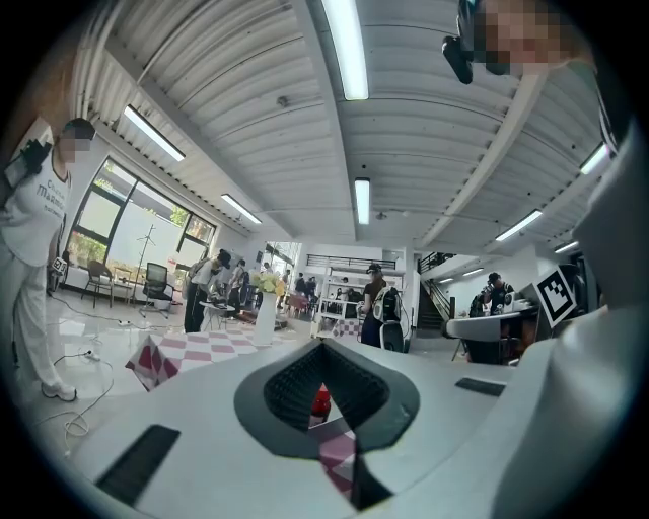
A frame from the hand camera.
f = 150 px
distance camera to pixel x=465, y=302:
4.3 meters
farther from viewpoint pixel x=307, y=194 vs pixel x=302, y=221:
pixel x=302, y=221
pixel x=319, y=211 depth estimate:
3.4 meters
